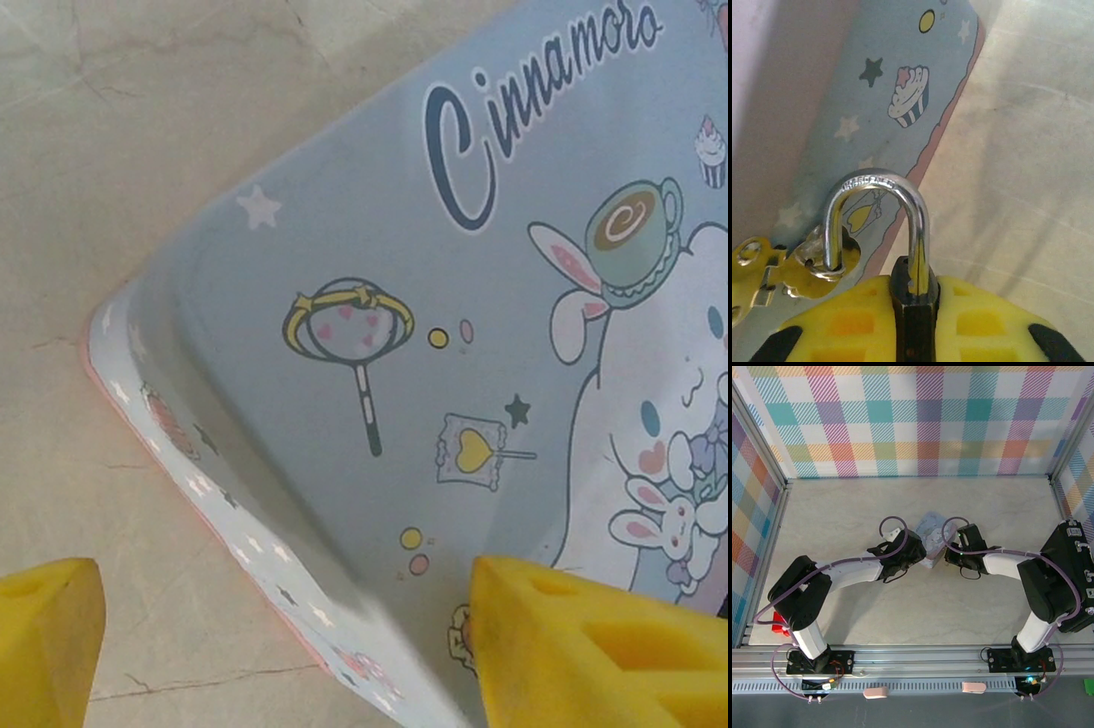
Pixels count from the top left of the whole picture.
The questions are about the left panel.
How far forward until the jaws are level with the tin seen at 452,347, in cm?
2.0 cm or so.

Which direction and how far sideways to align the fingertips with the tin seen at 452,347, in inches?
My estimate is 1.1 in right.

